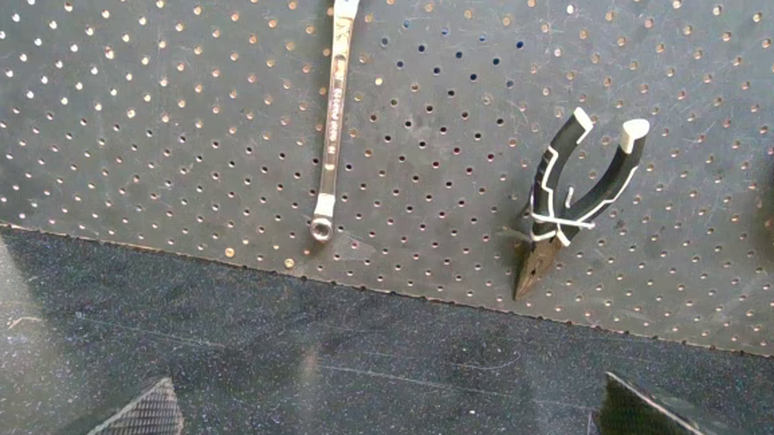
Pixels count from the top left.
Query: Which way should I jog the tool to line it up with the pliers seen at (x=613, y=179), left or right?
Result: Right.
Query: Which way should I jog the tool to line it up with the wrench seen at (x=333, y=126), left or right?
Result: Left.
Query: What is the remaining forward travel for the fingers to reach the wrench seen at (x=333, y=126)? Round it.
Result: Around 10 in.
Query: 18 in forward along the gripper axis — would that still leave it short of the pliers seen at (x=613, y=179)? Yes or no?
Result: No.
